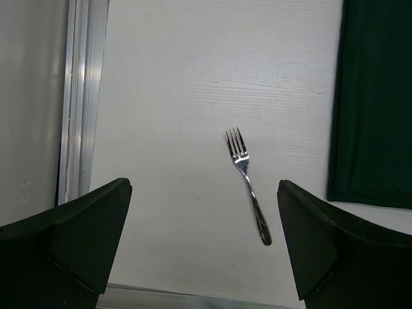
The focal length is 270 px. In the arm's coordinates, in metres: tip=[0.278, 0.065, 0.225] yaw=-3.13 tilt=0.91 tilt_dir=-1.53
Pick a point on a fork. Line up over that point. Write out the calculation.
Fork: pixel (240, 160)
Going straight down, the gripper lands at: (215, 172)
Error right in the image ≈ 0.034 m
Error up in the image ≈ 0.016 m
Image right, in the arm's axes = (cos(yaw), sin(yaw)) = (cos(-3.13), sin(-3.13)) = (-1.000, -0.012)
Image up, in the arm's axes = (-sin(yaw), cos(yaw)) = (0.012, -1.000)
Move = error right × image right + error up × image up = 0.034 × (-1.000, -0.012) + 0.016 × (0.012, -1.000) = (-0.034, -0.016) m
Goal = tip + move = (0.278, 0.065) + (-0.034, -0.016) = (0.244, 0.049) m
Distance to move = √((-0.034)² + (-0.016)²) = 0.038 m
Lined up already (within 0.02 m)? 0.038 ≥ 0.02, so no
